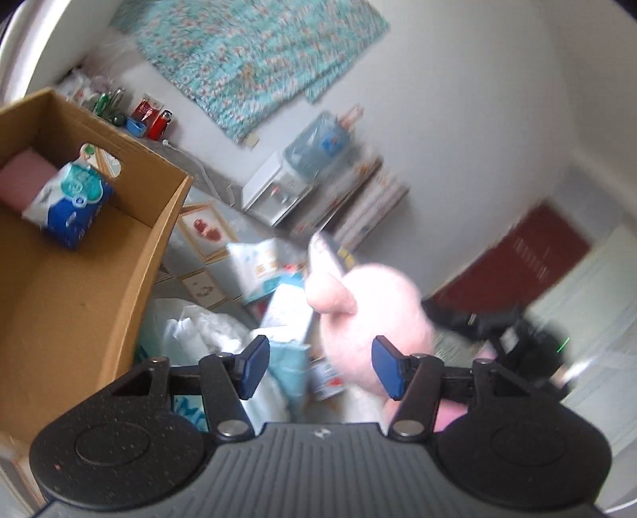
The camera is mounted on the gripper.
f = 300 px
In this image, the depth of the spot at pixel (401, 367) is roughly 10.3 centimetres.
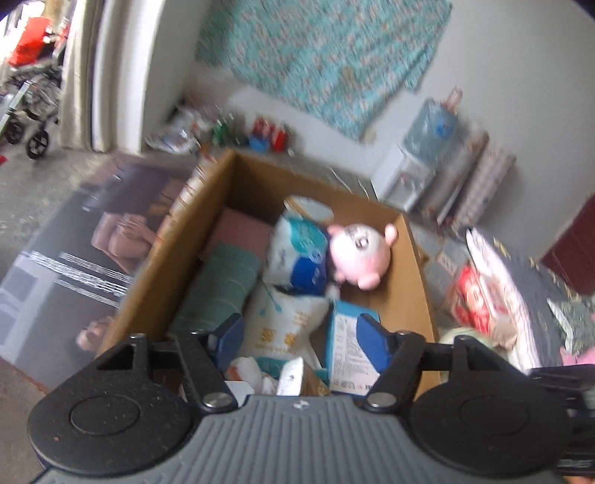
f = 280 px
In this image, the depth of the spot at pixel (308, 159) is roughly 188.7 centimetres.
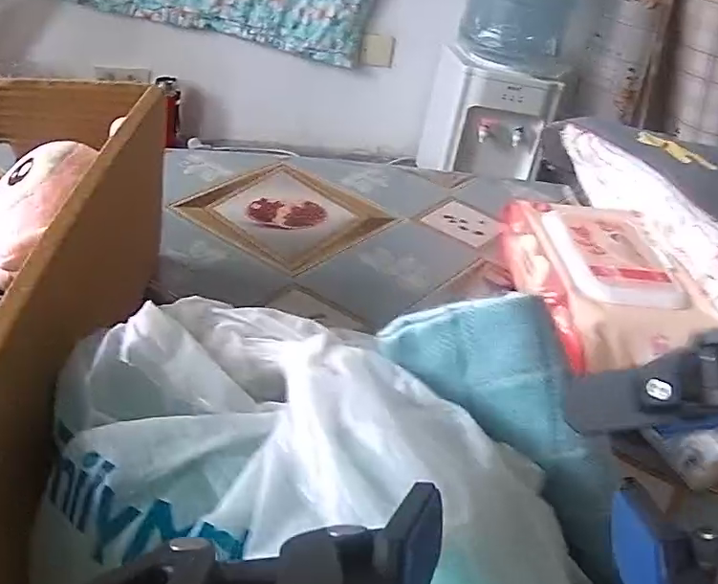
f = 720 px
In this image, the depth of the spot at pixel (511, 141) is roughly 174.2 centimetres.
